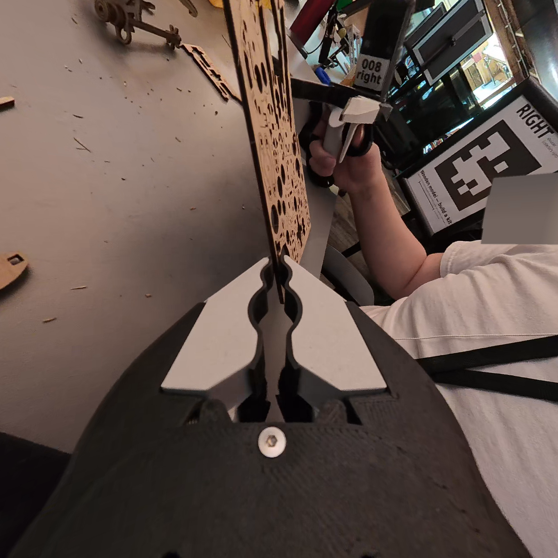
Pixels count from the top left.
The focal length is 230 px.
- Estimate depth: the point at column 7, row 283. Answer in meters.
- 0.097 meters
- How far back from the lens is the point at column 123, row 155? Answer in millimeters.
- 160 millimeters
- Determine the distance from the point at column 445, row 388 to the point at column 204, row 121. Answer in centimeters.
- 34.7 centimeters
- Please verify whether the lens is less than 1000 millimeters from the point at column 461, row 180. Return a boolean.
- True
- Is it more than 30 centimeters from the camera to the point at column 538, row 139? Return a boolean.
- True
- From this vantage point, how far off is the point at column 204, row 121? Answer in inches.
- 9.1 inches
